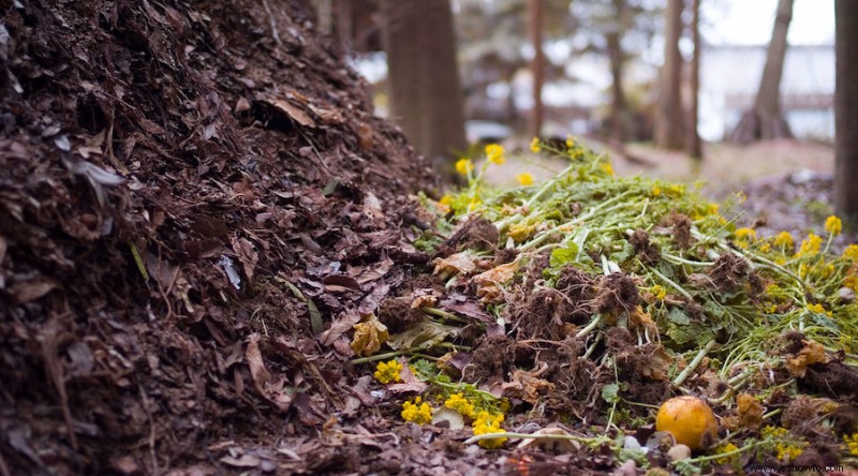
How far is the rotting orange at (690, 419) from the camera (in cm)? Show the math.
Opposite edges: (655, 424), (717, 424)
Physical size ≈ 20.1 cm
Size in pixels = 717 - 655 = 62 px
Focal length ≈ 650 px
Distance = focal length * physical size / size in pixels = 650 * 20.1 / 62 = 210.7 cm
